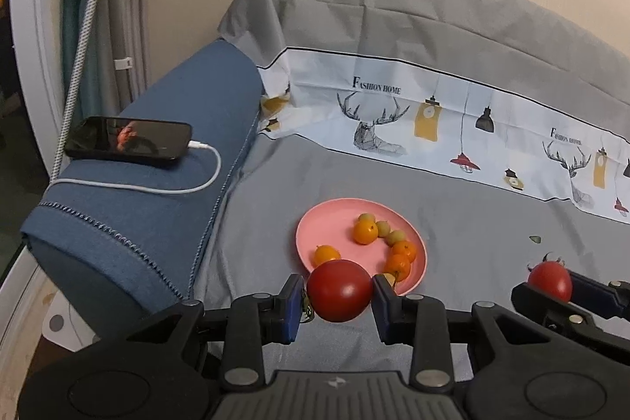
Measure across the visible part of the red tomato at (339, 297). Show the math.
True span: about 2.8 cm
Opposite edges: (339, 259), (339, 321)
Span in the image = 321 - 259 = 62 px
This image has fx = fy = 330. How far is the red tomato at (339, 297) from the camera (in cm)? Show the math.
Depth = focal length * true span / span in the image = 330 * 2.8 / 62 = 14.9 cm
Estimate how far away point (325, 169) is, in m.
0.635
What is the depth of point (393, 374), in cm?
6.2
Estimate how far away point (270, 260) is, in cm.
44.5
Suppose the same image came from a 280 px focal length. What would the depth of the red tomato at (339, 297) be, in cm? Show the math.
Depth = focal length * true span / span in the image = 280 * 2.8 / 62 = 12.6 cm
